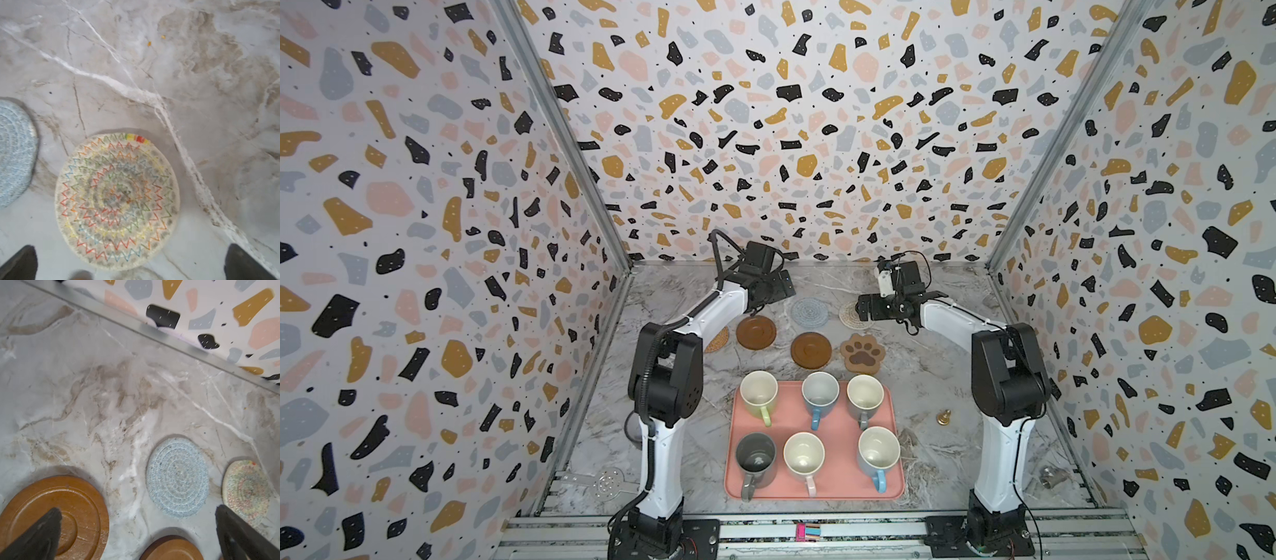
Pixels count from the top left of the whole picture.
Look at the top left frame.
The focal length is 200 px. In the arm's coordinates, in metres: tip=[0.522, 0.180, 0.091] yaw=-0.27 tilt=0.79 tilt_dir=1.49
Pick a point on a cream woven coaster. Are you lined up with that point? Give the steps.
Cream woven coaster: pixel (117, 202)
Spot straight below the gripper: (144, 237)
Gap right in the image ≈ -0.023 m
Gap up in the image ≈ 0.026 m
Image right, in the arm's axes = (cos(yaw), sin(yaw)) = (cos(-0.27), sin(-0.27)) = (0.964, -0.267)
Image up, in the arm's axes = (-sin(yaw), cos(yaw)) = (0.267, 0.964)
Move = gap right × image right + gap up × image up = -0.023 × (0.964, -0.267) + 0.026 × (0.267, 0.964) = (-0.015, 0.031) m
New position = tip + move = (0.522, 0.180) + (-0.015, 0.031) = (0.507, 0.211) m
Distance to move = √((-0.015)² + 0.031²) = 0.034 m
Lined up (within 0.02 m)? 0.034 ≥ 0.02, so no
